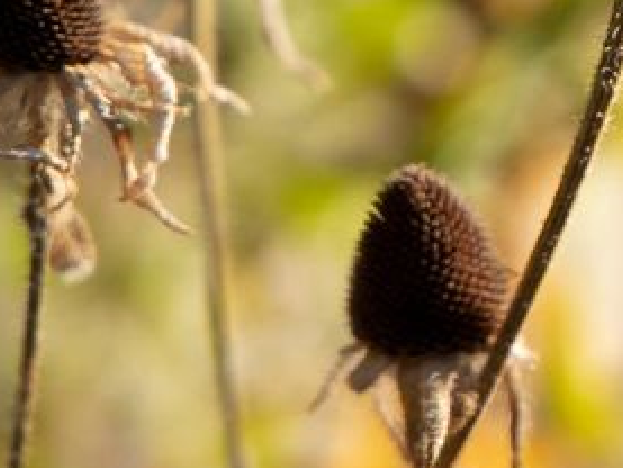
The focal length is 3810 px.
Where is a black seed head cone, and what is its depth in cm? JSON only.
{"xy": [423, 271], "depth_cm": 37.5}
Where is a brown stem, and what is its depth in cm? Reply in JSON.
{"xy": [16, 455], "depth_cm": 37.8}
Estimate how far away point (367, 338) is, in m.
0.38
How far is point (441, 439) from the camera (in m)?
0.36
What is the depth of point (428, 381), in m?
0.37
